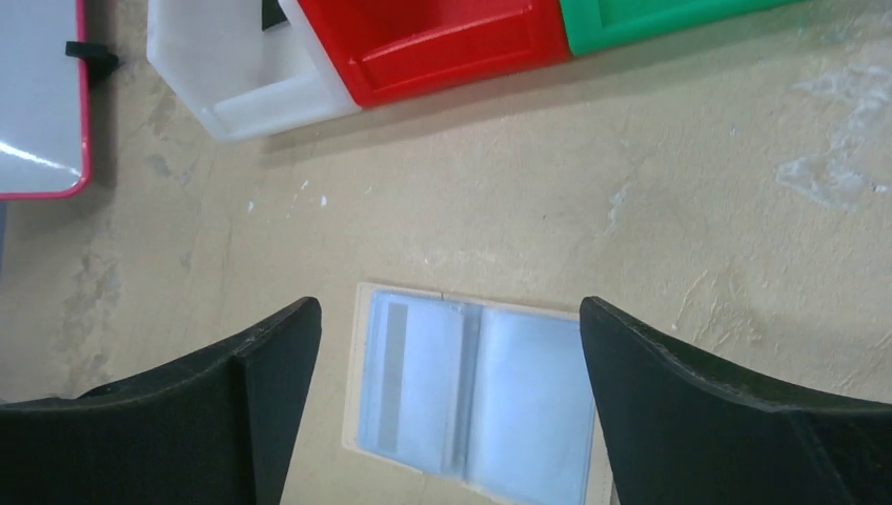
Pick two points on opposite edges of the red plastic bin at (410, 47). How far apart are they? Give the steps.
Physical size ≈ 12.3 cm
Edges: (328, 53), (569, 53)
Size in the image = 569 - 328 = 241 px
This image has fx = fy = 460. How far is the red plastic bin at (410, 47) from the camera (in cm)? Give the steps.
Distance = focal length × physical size / size in the image = 460 × 12.3 / 241 = 23.5 cm
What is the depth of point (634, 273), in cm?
21.8
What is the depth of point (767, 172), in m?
0.196
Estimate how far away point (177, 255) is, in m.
0.376
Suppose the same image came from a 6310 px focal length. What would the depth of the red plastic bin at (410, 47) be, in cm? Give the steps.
Distance = focal length × physical size / size in the image = 6310 × 12.3 / 241 = 322.0 cm
